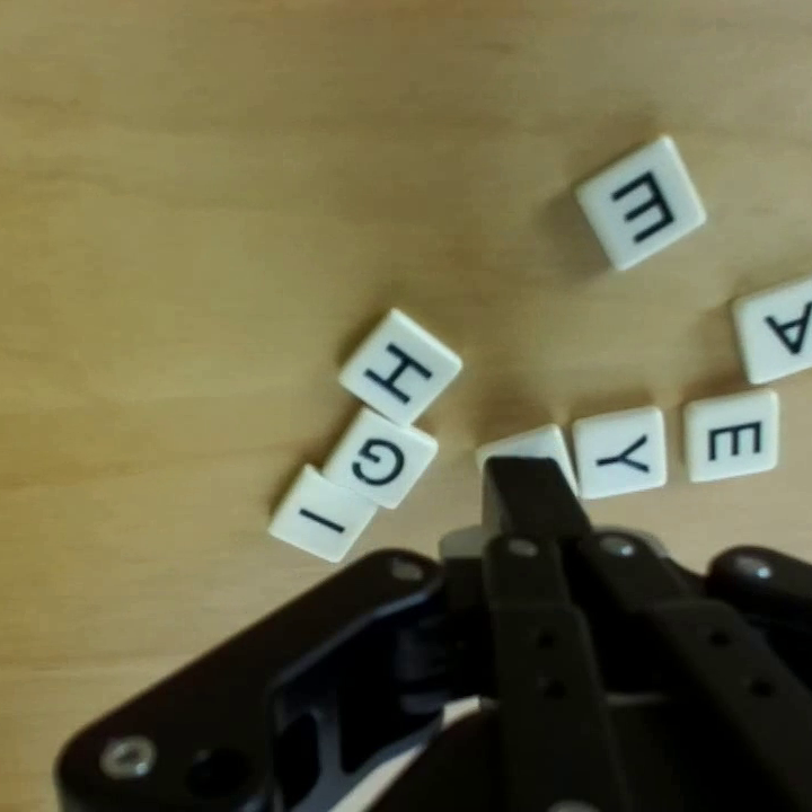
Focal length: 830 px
### How wide do my fingers need to spread to hold the white tile @ [641, 204]?
1.9 centimetres

### How far into the scene is the white tile @ [641, 204], counting from the camera?
15.2 centimetres

